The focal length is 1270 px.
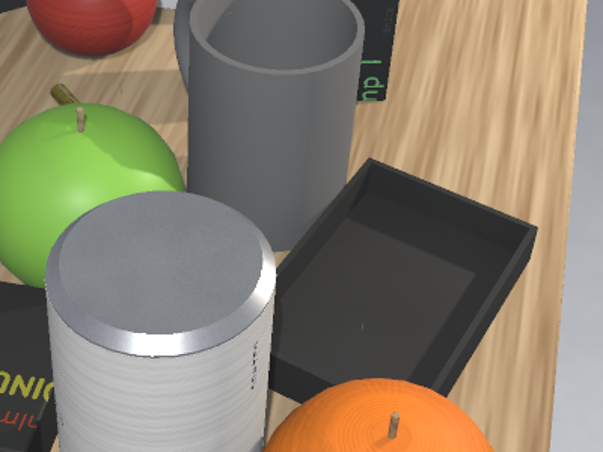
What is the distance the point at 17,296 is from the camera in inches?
19.03

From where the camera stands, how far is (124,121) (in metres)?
0.496

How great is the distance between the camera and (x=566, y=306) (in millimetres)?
1546

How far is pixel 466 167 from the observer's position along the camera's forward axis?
1.958ft

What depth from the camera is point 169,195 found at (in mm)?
390

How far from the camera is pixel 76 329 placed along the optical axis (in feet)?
1.163

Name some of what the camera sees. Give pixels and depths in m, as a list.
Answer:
- tray (392, 285): 0.534 m
- can (160, 380): 0.357 m
- mug (263, 115): 0.496 m

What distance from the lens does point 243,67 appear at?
484mm

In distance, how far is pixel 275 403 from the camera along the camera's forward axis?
0.490m
